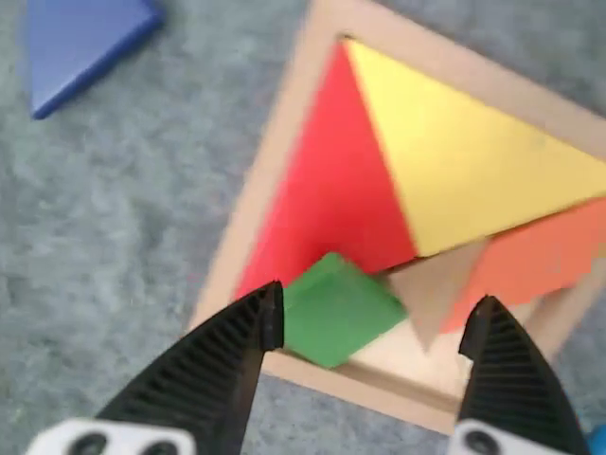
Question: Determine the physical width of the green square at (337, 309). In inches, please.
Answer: Around 1.5 inches

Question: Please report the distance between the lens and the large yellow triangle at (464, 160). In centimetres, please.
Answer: Around 12.7 centimetres

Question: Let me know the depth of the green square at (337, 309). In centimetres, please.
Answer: Around 13.4 centimetres

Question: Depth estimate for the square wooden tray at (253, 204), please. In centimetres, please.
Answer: Around 13.1 centimetres

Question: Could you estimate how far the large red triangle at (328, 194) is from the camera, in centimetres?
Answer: Around 13.0 centimetres

